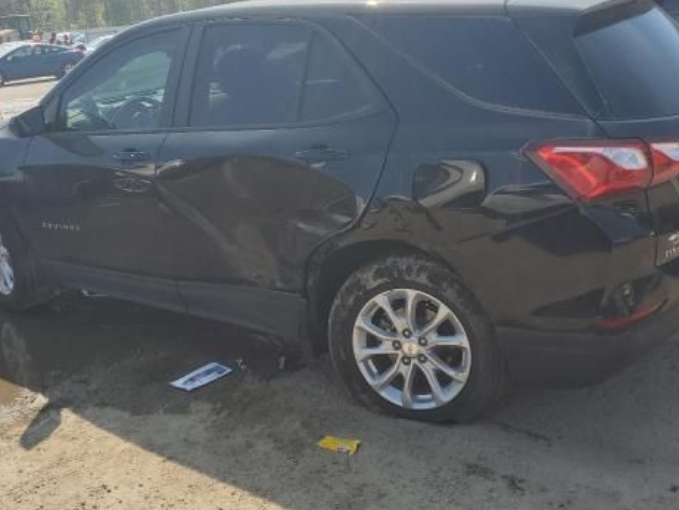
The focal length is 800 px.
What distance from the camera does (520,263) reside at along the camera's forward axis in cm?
285

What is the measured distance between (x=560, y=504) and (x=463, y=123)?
1386 millimetres

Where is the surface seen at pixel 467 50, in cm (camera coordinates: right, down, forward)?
(49, -78, 301)

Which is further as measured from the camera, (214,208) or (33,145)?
(33,145)

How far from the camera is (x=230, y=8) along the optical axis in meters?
3.77

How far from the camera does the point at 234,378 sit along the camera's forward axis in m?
4.00

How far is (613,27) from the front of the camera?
3061mm

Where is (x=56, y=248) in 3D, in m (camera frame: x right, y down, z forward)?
(-1.63, -0.04, 4.63)

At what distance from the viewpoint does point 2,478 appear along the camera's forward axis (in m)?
3.33

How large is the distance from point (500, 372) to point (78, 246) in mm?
2526

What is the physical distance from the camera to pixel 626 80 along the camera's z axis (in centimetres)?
287

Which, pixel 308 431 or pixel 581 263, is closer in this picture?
pixel 581 263

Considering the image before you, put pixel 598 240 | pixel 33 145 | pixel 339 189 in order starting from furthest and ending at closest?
1. pixel 33 145
2. pixel 339 189
3. pixel 598 240

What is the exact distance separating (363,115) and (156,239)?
4.53 ft

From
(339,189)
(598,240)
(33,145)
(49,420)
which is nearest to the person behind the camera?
(598,240)

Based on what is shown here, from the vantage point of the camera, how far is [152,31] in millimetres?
4015

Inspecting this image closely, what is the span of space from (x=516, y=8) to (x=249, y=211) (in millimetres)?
1419

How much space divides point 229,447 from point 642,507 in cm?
162

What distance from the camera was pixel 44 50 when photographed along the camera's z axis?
3114 centimetres

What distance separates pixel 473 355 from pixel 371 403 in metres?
0.58

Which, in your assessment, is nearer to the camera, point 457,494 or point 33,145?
point 457,494

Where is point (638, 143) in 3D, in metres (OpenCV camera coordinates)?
(1.02, -0.38, 2.71)

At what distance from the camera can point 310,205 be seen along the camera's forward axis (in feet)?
10.9
